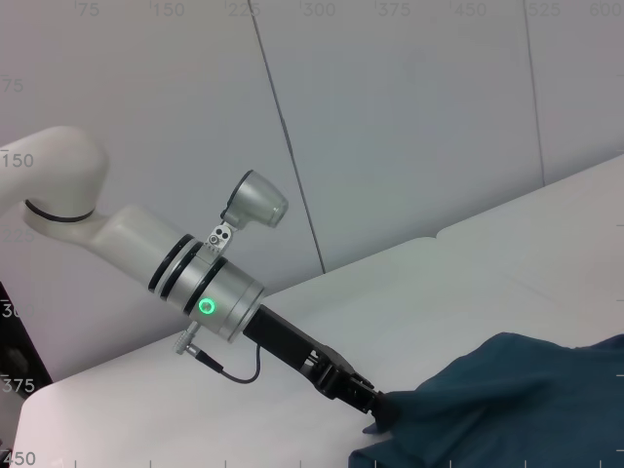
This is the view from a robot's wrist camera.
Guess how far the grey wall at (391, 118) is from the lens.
806 mm.
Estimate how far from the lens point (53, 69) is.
660 mm.
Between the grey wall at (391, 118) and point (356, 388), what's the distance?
432 mm.
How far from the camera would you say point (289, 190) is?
794 mm.
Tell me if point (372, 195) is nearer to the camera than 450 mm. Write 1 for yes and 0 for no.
0
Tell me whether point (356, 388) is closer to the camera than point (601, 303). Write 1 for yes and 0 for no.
1
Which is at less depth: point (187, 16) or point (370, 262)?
Point (187, 16).
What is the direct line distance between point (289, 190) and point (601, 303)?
399 mm.
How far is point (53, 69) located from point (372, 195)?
431 mm.
